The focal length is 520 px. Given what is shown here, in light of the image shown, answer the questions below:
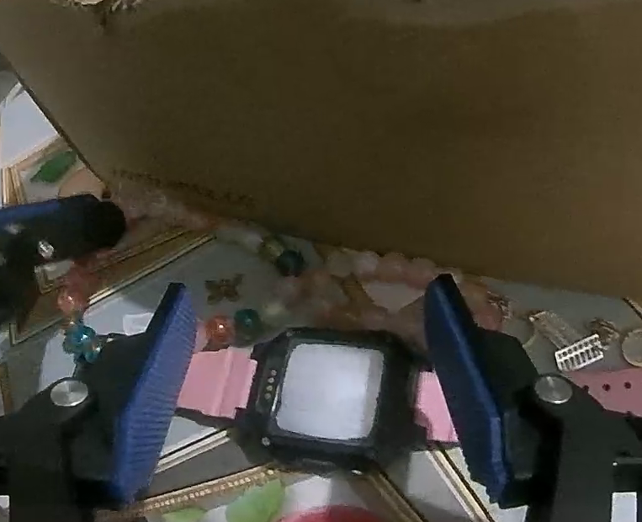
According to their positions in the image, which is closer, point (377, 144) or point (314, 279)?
point (377, 144)

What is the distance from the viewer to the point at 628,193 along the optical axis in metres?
0.103

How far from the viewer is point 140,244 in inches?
8.40

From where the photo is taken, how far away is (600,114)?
87 mm

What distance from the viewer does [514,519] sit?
0.126 metres

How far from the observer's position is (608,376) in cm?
13.7

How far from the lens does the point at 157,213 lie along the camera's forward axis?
0.717 ft

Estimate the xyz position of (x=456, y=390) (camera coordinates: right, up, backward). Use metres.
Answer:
(0.026, -0.026, -0.097)

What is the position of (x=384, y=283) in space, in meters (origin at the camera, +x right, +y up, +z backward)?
(0.021, -0.008, -0.176)

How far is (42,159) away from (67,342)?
136 mm

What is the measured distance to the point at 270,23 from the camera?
3.84 inches

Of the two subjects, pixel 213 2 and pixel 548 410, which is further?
pixel 213 2

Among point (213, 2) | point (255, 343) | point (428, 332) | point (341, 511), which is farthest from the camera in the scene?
point (255, 343)

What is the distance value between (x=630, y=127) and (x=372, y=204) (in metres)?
0.079

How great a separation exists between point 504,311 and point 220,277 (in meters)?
0.103

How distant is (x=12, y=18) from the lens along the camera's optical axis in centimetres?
13.1

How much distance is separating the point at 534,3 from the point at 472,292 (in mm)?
104

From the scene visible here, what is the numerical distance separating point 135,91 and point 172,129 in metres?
0.018

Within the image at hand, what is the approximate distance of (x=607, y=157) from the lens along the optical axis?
96 millimetres

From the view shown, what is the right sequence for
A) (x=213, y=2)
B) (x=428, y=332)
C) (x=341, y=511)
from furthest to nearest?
(x=341, y=511), (x=428, y=332), (x=213, y=2)

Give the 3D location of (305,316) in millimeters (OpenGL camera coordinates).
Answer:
(-5, -19, -176)

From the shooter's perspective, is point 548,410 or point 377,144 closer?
point 548,410
